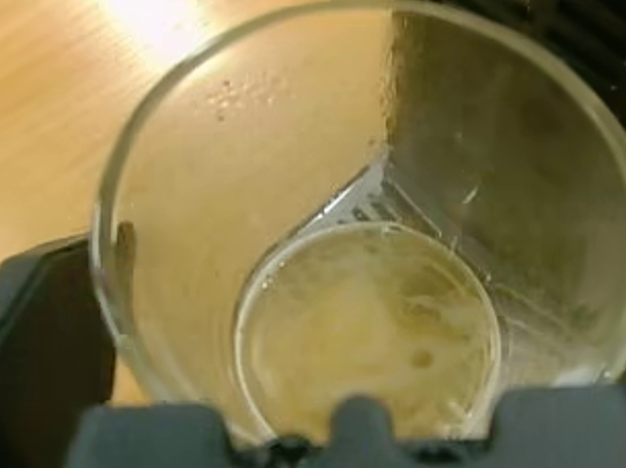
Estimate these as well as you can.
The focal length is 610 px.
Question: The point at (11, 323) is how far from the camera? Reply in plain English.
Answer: The point at (11, 323) sits 3.3 inches from the camera.

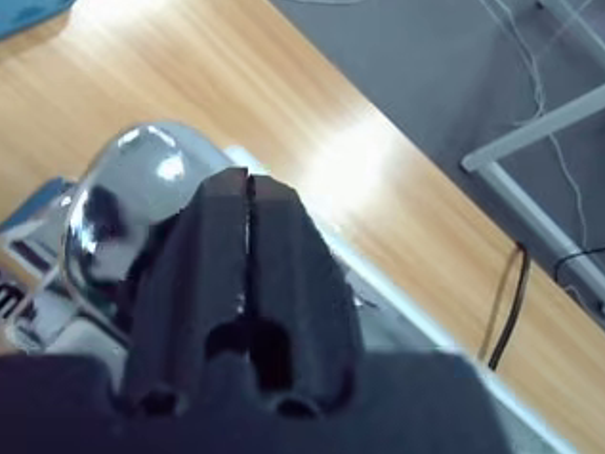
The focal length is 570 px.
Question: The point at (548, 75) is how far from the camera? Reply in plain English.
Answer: The point at (548, 75) sits 96.9 inches from the camera.

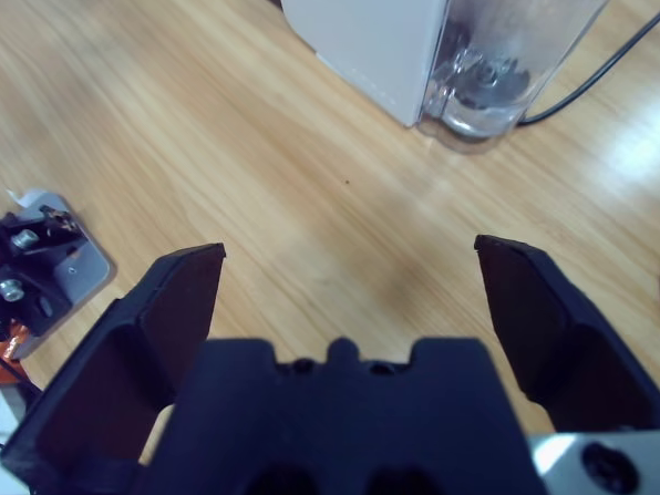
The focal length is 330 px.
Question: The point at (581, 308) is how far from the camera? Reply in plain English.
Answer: The point at (581, 308) sits 2.9 inches from the camera.

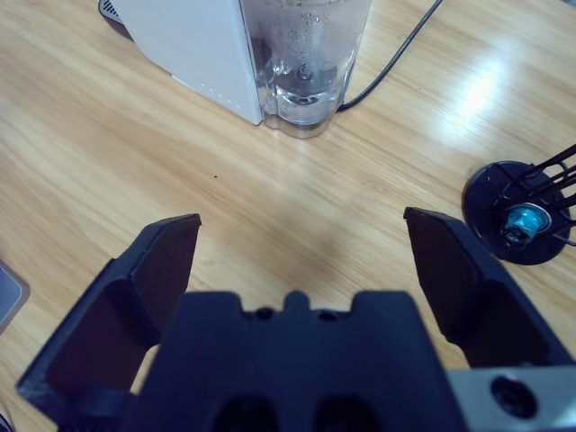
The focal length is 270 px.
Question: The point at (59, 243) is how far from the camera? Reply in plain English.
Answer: The point at (59, 243) sits 10.5 inches from the camera.

